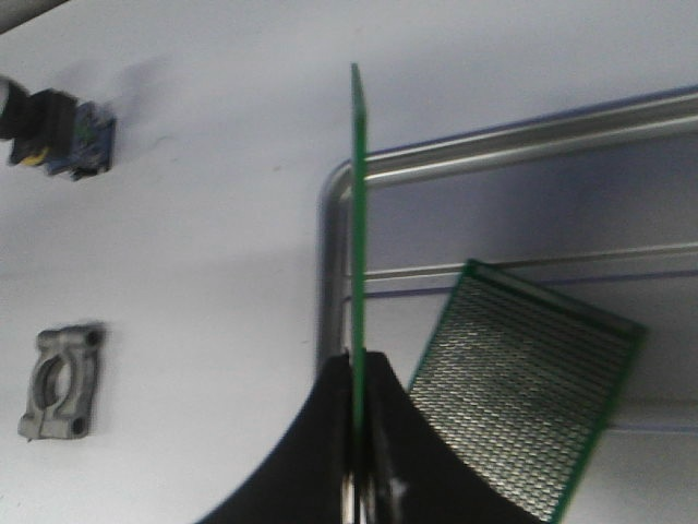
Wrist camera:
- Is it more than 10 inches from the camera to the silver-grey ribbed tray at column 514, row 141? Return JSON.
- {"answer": false}
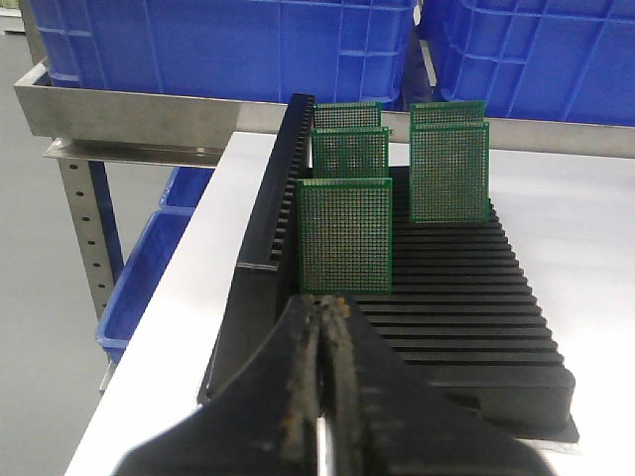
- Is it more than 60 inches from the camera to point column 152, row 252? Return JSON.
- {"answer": false}
